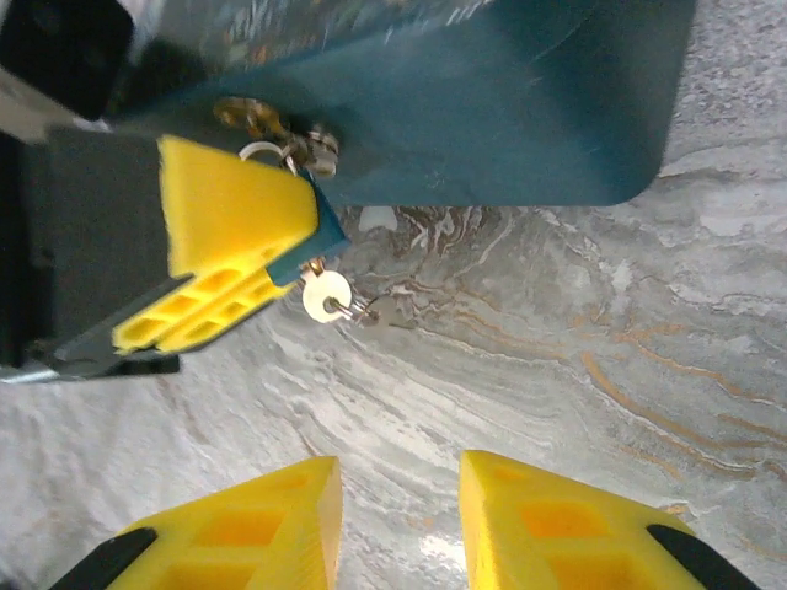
### So in this frame, is the silver key at column 326, row 295 off to the left or the right of the gripper?
[A] right
[B] left
[B]

### Does the case at column 492, row 98 lie to the right of the gripper in the frame?
[A] No
[B] Yes
[B]

### To bring the case at column 492, row 98 over to the silver key at column 326, row 295, does the robot need to move it down or up in the image?
[A] down
[B] up
[A]

### The silver key at column 326, row 295 is staying where it is; to get the case at column 492, row 98 there, must it go farther from the camera or closer to it?
[A] farther
[B] closer
[A]

